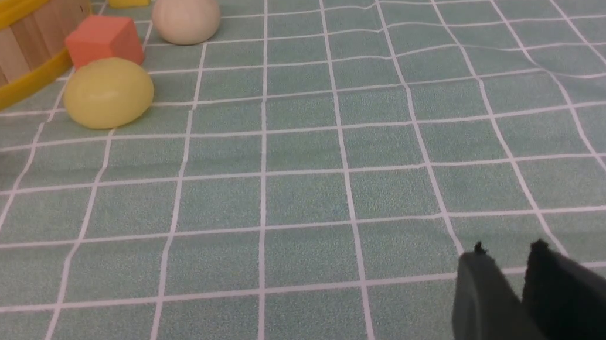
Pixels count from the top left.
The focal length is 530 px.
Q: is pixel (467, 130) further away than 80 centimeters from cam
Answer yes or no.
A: No
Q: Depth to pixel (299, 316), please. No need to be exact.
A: Estimated at 25 centimeters.
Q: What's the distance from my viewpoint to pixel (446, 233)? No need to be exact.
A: Estimated at 27 centimeters.
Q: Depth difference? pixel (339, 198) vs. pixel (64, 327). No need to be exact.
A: My estimate is 4 centimeters.
